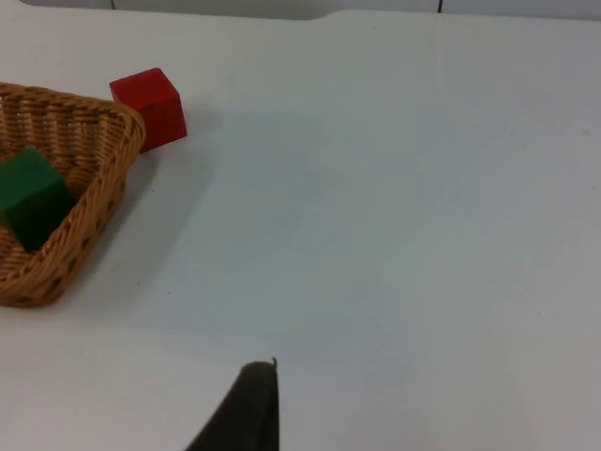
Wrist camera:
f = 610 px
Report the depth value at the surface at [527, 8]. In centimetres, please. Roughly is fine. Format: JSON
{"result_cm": 72}

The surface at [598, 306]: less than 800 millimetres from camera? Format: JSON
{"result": true}

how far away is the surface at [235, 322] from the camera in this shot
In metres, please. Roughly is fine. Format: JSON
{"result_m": 0.45}

